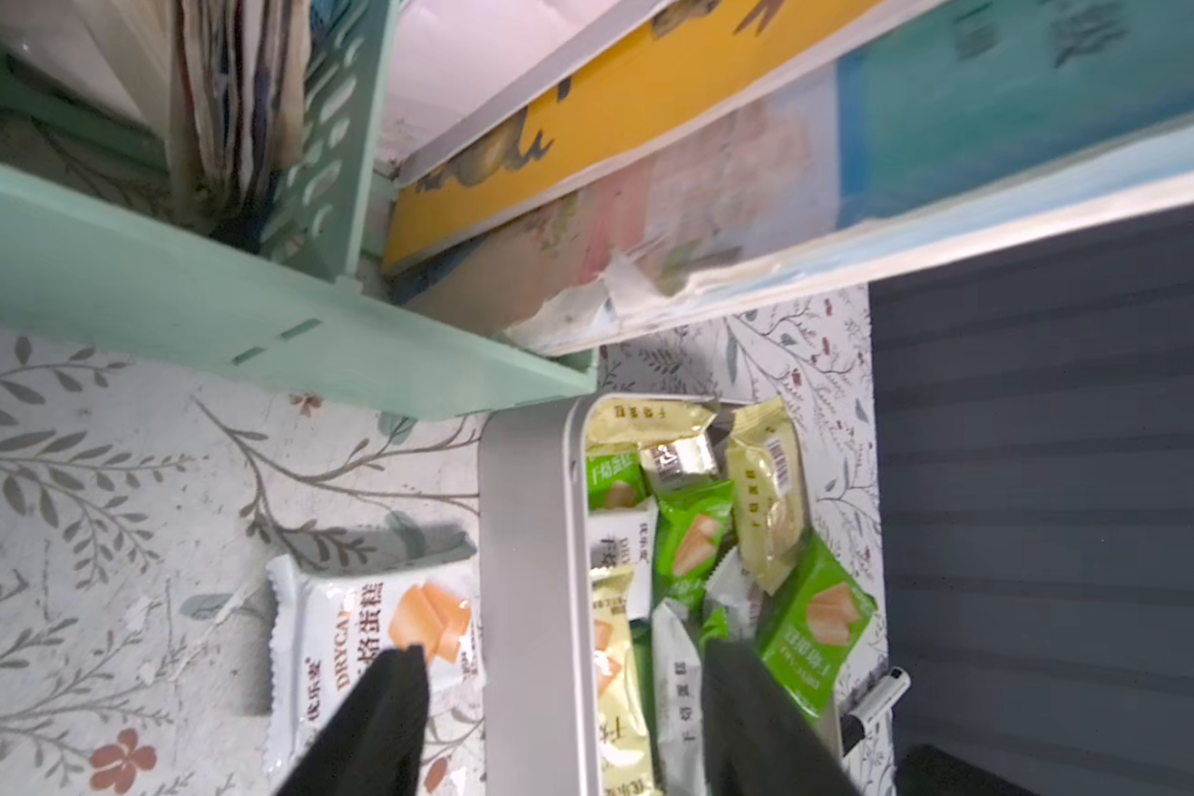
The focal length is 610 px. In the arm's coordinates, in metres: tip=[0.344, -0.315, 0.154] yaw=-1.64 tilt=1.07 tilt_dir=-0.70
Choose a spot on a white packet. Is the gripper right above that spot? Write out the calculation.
White packet: pixel (342, 618)
Going straight down, the gripper lands at: (224, 612)
Error right in the image ≈ 0.029 m
Error up in the image ≈ -0.003 m
Image right, in the arm's axes = (cos(yaw), sin(yaw)) = (cos(-1.64), sin(-1.64)) = (-0.069, -0.998)
Image up, in the arm's axes = (-sin(yaw), cos(yaw)) = (0.998, -0.069)
Move = error right · image right + error up · image up = 0.029 · (-0.069, -0.998) + (-0.003) · (0.998, -0.069) = (-0.005, -0.029) m
Target = tip + move = (0.344, -0.315) + (-0.005, -0.029) = (0.339, -0.344) m
Distance to move = √((-0.005)² + (-0.029)²) = 0.029 m
Lined up (within 0.02 m)? 0.029 ≥ 0.02, so no
